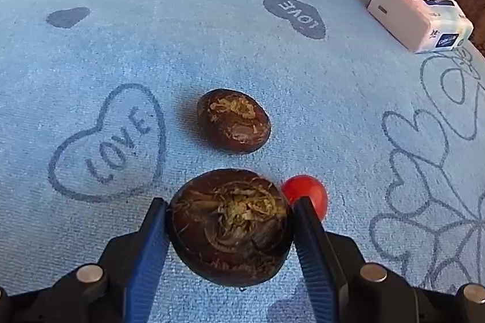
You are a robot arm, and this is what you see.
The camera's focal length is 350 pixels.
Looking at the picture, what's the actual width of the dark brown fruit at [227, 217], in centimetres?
approximately 3.8 cm
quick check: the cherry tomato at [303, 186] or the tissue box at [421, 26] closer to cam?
the cherry tomato
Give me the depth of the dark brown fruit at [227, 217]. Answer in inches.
approximately 4.1 in
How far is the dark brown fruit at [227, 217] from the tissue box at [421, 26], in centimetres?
approximately 34.5 cm
